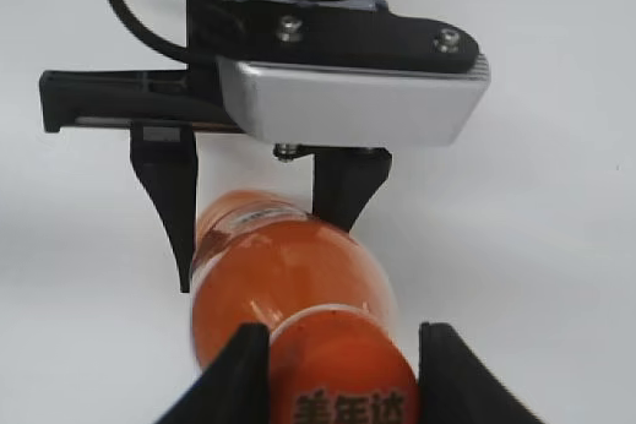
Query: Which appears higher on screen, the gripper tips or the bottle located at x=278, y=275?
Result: the bottle located at x=278, y=275
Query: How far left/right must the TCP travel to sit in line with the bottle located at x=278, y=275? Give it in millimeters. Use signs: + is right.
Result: -16
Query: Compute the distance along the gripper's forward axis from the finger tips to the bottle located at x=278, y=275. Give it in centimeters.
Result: 3.5
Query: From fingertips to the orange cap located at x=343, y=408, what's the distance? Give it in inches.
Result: 0.5
